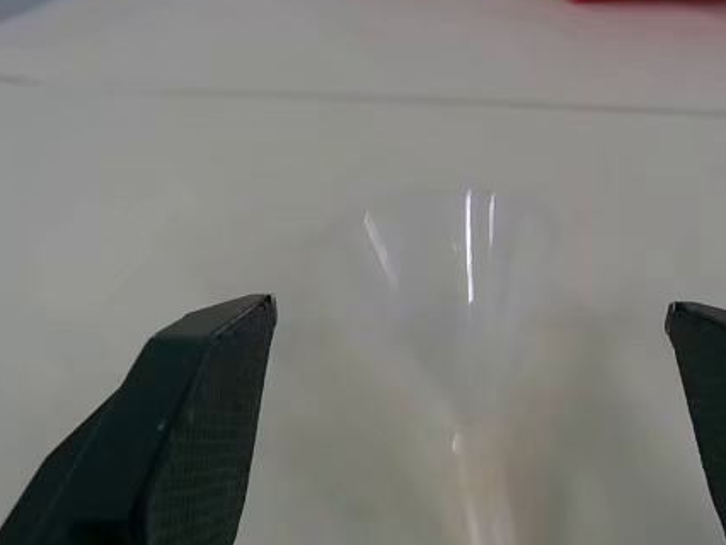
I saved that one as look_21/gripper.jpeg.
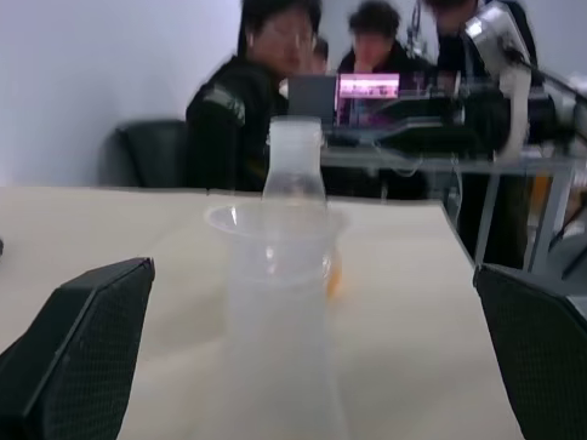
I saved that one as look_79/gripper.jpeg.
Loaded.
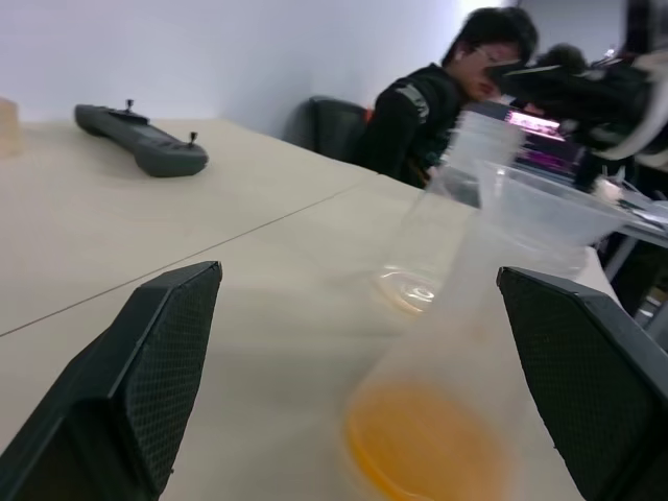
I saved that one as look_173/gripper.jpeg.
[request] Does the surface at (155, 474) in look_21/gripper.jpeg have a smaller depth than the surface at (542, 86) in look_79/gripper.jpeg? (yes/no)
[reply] Yes
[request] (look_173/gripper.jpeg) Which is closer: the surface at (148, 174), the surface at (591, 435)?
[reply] surface at (591, 435)
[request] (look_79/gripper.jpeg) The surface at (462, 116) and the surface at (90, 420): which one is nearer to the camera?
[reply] surface at (90, 420)
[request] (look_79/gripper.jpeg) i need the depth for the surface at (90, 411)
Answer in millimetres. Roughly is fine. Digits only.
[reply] 66
